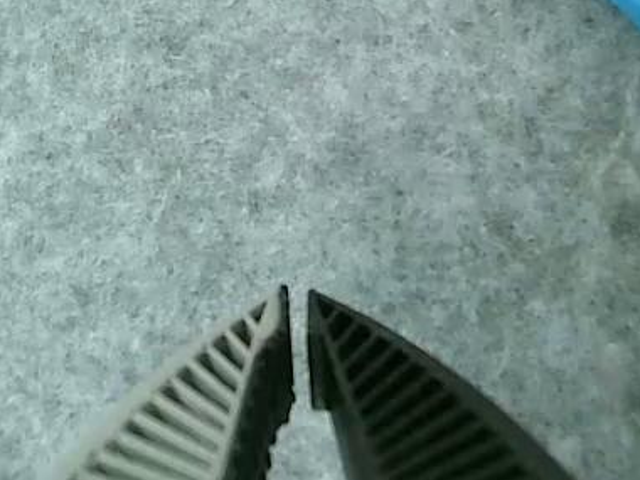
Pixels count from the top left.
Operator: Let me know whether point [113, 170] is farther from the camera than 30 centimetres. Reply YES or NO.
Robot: NO
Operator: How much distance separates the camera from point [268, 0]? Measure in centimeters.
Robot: 17.0 centimetres
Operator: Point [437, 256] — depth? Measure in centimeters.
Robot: 15.4 centimetres
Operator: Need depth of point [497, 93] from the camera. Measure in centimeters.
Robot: 15.5 centimetres
